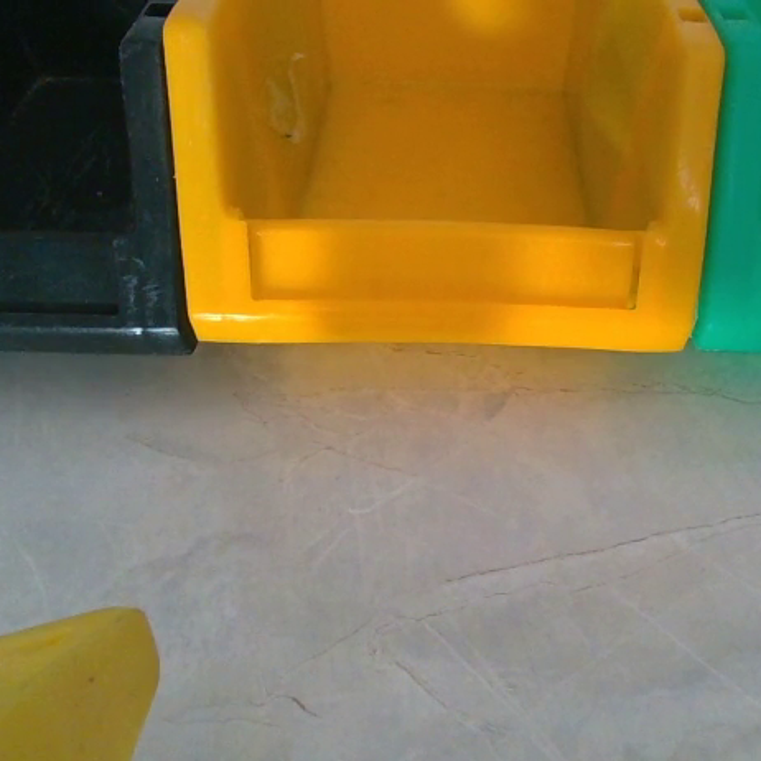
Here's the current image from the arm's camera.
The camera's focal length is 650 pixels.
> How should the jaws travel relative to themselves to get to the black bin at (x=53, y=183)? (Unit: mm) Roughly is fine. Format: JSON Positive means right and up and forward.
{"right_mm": -151, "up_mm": 40, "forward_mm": 173}
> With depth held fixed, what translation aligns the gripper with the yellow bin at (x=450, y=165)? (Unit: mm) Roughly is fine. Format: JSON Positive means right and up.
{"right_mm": -8, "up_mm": 44}
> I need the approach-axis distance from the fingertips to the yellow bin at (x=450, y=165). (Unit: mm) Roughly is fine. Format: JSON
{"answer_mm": 187}
